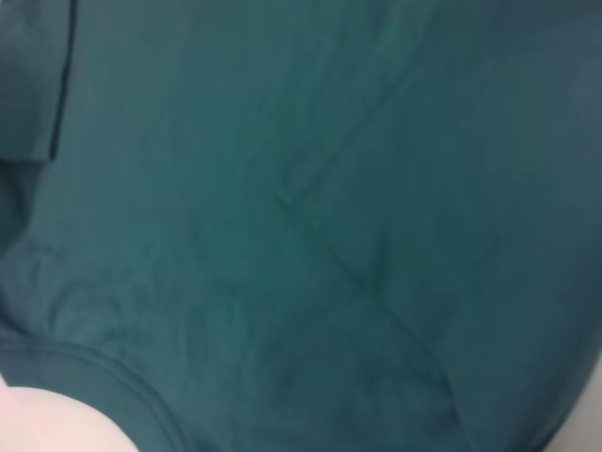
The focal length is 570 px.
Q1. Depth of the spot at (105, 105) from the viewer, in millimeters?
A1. Its depth is about 362 mm.

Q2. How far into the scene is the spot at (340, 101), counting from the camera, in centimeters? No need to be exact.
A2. Estimated at 26 cm.

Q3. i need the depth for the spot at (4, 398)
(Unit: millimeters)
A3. Estimated at 355 mm.

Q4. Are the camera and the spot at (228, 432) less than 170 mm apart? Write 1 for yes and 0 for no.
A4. 0

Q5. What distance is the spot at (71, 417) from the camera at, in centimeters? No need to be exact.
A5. It's 32 cm away.

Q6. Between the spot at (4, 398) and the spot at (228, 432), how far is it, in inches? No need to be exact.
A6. Around 7 in.

